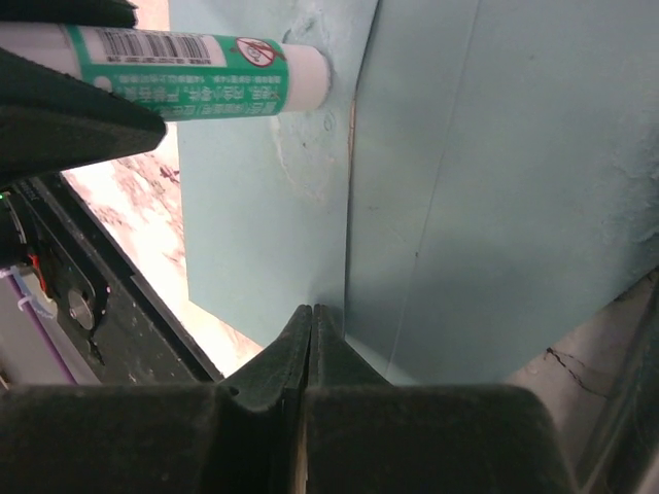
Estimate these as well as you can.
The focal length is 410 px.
Measured in 3D, the distance from the point at <603, 343> to the point at <253, 385> is 8.7 centimeters.
From the lens, the point at <617, 112> is about 8.3 centimeters away.
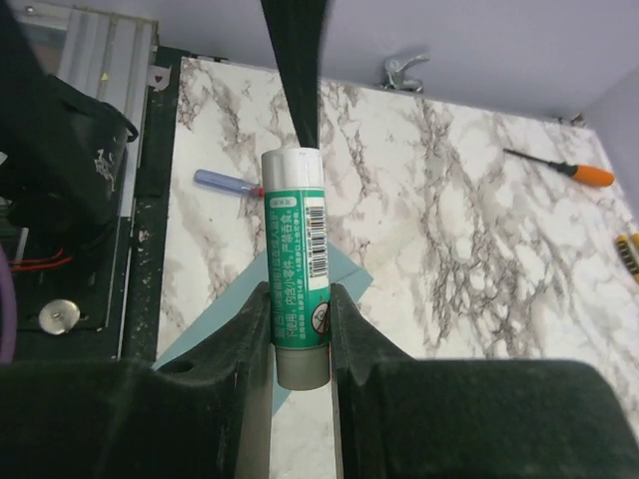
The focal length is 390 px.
Measured in 3D, the distance from the point at <529, 38> to the point at <138, 269> is 61.7 centimeters.
From the lens, the point at <85, 436> is about 3.5 centimeters away.
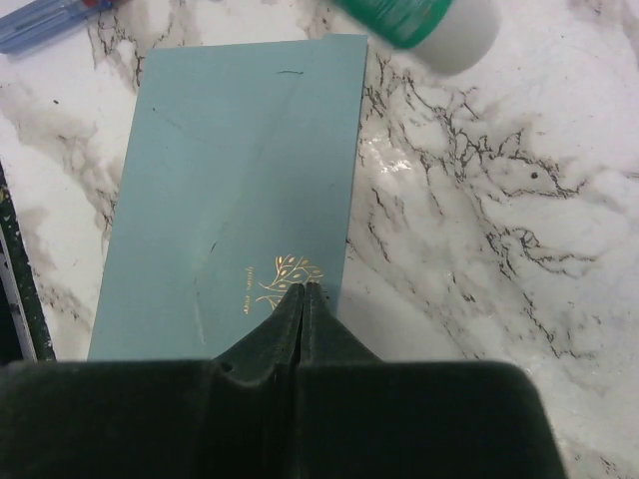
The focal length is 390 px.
Measured in 3D, the distance from the point at <108, 106> to the point at <397, 443> is 21.7 centimeters.
From the lens, the point at <306, 285> is about 14.2 centimeters away.
